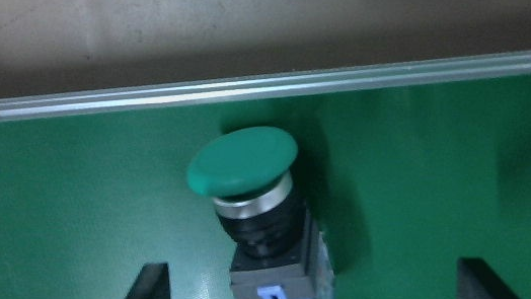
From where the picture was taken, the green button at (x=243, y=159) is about 16 cm away.
